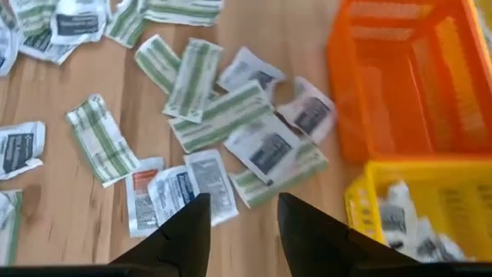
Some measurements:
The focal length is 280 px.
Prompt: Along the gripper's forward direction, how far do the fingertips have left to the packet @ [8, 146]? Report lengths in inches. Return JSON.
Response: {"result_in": 4.7}

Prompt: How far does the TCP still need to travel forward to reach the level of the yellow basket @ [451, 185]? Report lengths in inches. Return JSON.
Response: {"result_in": 4.6}

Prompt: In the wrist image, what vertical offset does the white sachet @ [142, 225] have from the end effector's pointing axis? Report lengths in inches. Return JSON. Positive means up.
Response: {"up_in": -2.9}

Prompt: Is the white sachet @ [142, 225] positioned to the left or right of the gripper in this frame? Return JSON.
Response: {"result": "left"}

